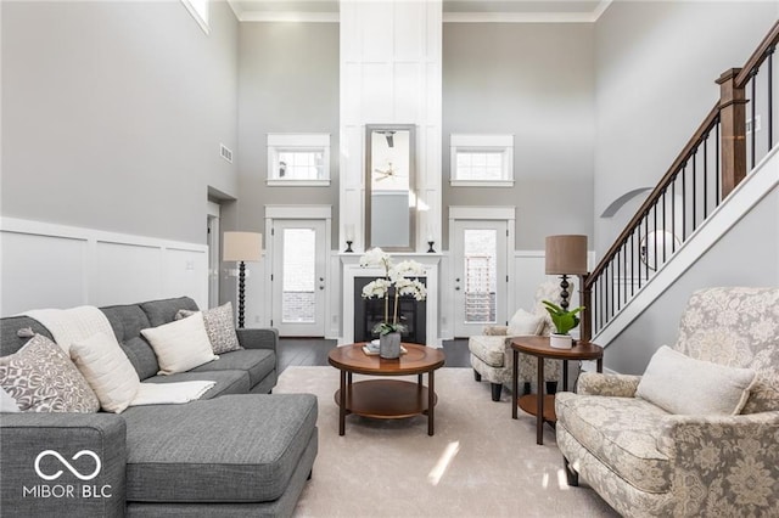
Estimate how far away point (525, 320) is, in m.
3.526
